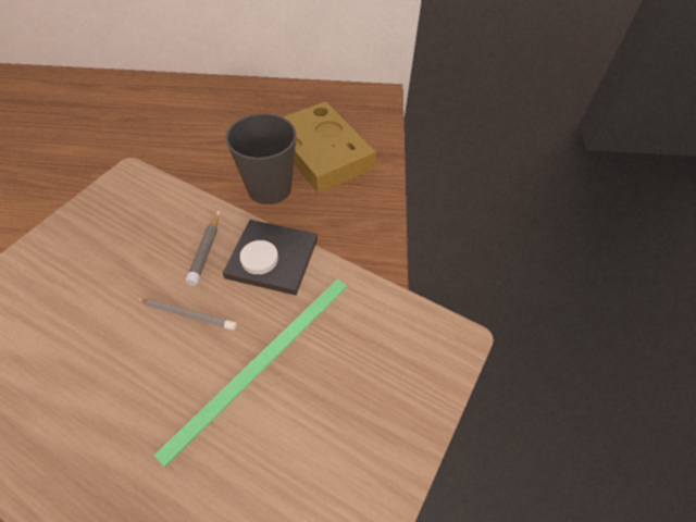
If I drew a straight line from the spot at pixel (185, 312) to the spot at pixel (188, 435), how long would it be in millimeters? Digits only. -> 137
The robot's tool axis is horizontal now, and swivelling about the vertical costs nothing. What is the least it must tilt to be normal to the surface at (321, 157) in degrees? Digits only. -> 90
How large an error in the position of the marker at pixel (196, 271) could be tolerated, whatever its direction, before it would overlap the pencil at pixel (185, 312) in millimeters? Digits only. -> 32
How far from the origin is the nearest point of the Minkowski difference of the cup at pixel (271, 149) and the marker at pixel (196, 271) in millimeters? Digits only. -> 47
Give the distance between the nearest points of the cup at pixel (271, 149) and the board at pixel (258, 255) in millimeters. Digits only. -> 38
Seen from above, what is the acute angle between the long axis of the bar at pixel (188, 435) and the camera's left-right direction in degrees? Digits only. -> 50
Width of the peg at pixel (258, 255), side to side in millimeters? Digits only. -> 44
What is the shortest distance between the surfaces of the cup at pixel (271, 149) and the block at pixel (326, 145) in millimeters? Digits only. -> 18
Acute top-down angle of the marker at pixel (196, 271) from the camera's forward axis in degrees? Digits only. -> 5
